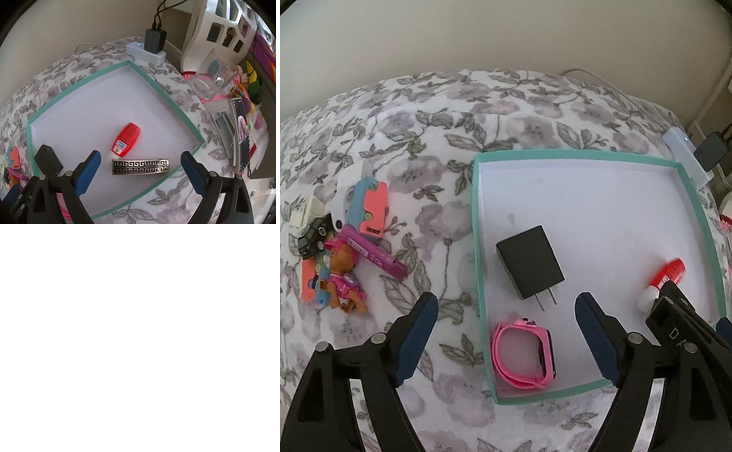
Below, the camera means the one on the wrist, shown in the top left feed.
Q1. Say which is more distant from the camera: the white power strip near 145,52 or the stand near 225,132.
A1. The white power strip

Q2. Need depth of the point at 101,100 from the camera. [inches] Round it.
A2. 8 inches

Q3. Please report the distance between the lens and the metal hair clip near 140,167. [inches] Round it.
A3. 5 inches

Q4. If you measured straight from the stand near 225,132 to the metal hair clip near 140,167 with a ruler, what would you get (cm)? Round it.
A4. 20 centimetres

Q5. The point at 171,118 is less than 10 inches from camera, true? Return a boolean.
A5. True

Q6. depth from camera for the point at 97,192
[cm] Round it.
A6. 13 centimetres

